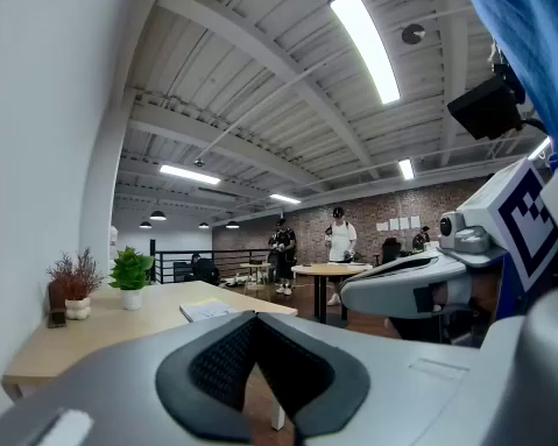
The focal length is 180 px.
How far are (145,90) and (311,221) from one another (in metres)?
5.504

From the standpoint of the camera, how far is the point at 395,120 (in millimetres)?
2562

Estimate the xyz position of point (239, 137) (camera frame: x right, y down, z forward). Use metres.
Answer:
(-0.678, -1.536, 2.916)

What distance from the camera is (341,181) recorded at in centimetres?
521.4

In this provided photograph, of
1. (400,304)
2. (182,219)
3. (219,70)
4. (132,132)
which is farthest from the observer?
(182,219)

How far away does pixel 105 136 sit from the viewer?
1.177 meters

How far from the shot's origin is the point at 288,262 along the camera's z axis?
3.696 metres

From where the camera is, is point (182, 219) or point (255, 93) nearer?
point (255, 93)

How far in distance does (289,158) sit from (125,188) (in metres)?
4.714

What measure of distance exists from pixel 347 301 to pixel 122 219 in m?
6.317

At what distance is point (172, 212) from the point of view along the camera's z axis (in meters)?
5.108

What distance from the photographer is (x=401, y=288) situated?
115mm

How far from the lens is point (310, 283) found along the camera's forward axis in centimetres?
458.0

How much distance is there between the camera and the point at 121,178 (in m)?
3.596

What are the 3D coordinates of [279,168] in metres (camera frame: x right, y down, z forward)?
(0.014, -1.178, 3.698)

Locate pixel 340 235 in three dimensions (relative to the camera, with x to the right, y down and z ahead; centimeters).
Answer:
(100.3, 20.4, 281.3)

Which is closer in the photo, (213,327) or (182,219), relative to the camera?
(213,327)

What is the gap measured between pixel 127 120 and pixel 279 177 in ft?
12.667

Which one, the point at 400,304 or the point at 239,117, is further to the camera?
the point at 239,117

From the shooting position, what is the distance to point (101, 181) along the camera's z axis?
1164 mm

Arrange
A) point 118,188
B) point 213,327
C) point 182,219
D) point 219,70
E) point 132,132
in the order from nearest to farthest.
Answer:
point 213,327 < point 219,70 < point 132,132 < point 118,188 < point 182,219

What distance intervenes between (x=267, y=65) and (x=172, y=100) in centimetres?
137.7

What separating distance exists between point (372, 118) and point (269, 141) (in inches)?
72.95
